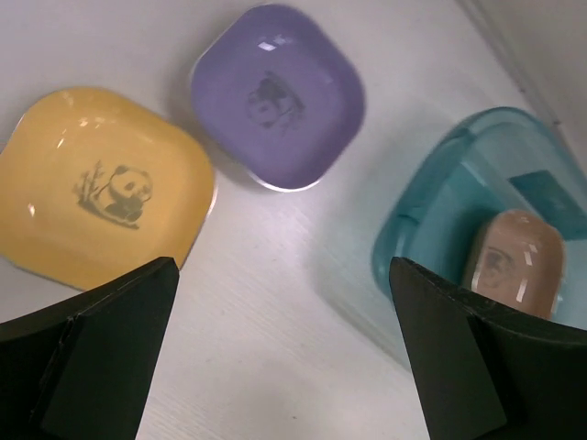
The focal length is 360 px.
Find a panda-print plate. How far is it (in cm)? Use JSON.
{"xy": [106, 192], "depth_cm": 29.3}
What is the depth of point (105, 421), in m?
0.095
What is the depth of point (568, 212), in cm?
41.2
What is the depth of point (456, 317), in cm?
9.1
